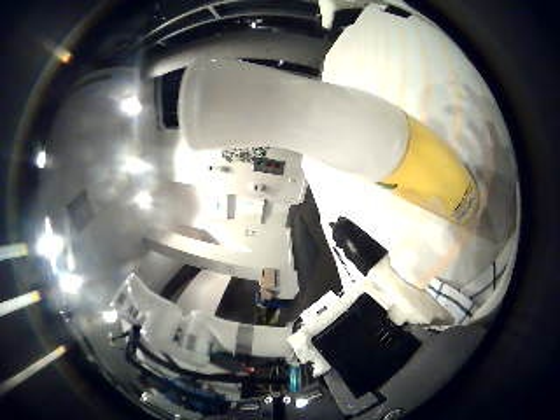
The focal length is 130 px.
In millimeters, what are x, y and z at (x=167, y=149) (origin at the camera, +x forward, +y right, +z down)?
(2639, -2866, -1457)

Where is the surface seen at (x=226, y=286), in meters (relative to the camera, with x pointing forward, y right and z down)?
(3.586, -1.586, 2.494)

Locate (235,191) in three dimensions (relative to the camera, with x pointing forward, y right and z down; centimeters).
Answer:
(321.0, -105.1, -35.1)

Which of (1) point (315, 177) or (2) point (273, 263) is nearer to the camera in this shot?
(1) point (315, 177)

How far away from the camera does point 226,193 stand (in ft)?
10.639

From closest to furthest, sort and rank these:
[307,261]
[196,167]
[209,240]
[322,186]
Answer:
[322,186] < [307,261] < [196,167] < [209,240]

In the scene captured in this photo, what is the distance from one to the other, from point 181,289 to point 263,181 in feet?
13.640

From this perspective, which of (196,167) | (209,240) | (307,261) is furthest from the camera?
(209,240)

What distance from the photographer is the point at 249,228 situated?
3768 millimetres

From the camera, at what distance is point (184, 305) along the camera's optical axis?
2590 millimetres

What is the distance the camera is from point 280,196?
3320mm

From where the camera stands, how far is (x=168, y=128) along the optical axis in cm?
243.5

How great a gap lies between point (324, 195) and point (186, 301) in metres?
4.469

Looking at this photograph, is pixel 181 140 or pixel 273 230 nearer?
pixel 181 140

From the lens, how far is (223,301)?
315.6cm

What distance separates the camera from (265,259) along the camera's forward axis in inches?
117.08

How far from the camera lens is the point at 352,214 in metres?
0.289

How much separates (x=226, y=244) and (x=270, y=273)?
82.41 inches

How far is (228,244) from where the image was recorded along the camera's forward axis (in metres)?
3.964

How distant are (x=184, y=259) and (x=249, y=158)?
3.151 meters

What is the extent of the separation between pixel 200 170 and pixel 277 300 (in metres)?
3.468

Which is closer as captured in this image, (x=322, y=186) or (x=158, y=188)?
(x=322, y=186)

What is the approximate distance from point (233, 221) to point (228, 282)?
2.021 m
